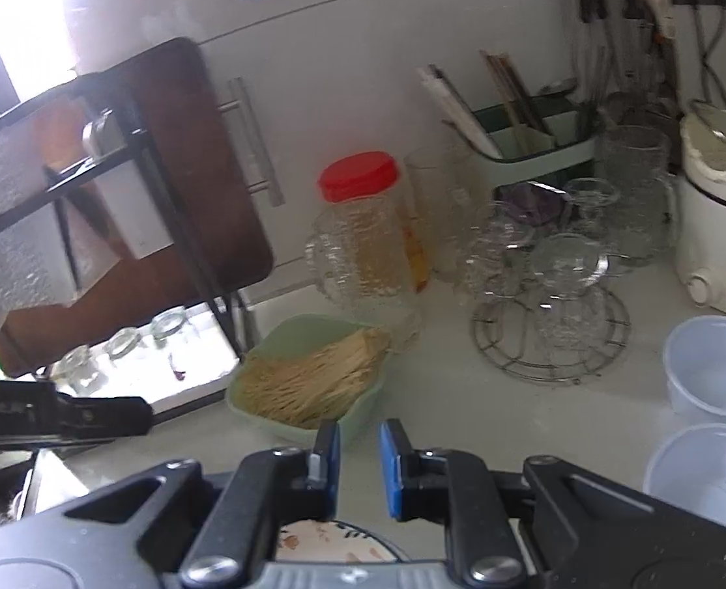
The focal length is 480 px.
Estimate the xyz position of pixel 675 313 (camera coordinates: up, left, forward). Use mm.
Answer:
(-17, -336, 441)

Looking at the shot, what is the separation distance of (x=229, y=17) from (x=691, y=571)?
56.9 cm

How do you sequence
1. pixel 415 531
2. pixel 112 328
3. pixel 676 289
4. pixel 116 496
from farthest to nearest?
pixel 112 328 > pixel 676 289 > pixel 415 531 > pixel 116 496

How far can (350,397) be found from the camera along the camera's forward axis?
38.9 cm

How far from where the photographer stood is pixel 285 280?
0.66 m

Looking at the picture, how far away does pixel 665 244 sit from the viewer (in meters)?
0.48

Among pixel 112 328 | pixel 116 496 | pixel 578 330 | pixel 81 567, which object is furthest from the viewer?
pixel 112 328

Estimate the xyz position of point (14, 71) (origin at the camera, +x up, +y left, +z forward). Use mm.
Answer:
(280, 426, 432)

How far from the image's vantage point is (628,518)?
60mm

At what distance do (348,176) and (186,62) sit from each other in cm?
22.2

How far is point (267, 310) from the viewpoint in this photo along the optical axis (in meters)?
0.64

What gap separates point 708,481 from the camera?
0.950ft

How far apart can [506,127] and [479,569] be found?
579 mm

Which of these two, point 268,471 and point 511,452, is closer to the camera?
point 268,471

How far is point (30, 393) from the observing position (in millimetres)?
139

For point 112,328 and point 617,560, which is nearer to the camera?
point 617,560

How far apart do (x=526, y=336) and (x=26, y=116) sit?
1.713 ft

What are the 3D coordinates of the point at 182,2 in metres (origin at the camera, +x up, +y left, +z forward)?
(0.324, 0.196, 0.433)

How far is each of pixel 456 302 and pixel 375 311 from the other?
0.370 feet

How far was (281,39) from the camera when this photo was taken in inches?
18.96

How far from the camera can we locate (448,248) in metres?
0.55

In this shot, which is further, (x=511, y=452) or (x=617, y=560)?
(x=511, y=452)

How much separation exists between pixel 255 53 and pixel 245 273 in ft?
0.83
